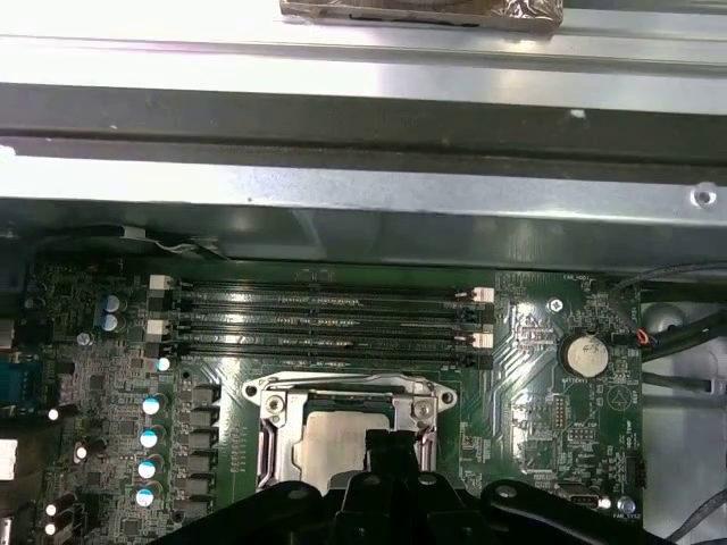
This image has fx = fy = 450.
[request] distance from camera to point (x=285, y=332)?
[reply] That's 216 mm.
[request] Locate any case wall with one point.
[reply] (x=364, y=193)
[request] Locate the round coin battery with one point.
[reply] (x=584, y=355)
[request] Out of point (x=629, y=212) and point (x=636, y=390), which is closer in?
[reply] Going with point (x=629, y=212).
